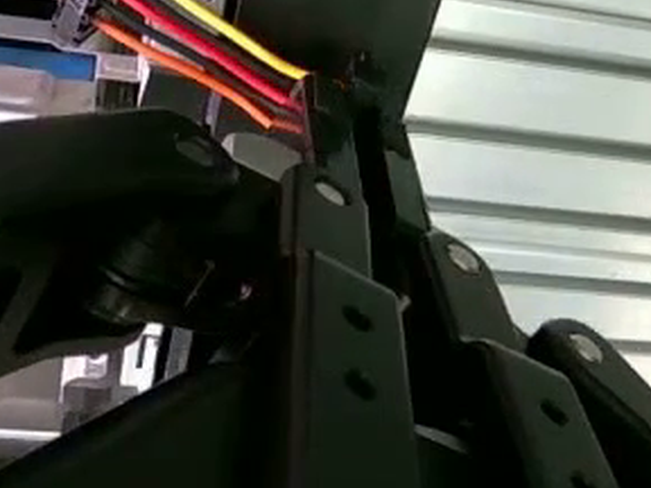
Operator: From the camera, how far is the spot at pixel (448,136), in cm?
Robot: 39.2 cm
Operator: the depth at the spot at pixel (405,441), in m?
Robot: 0.082 m
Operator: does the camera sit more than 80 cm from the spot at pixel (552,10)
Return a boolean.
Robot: false
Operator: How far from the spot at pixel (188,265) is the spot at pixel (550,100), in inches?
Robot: 12.0 in
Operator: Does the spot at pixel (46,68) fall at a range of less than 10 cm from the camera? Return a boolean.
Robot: false
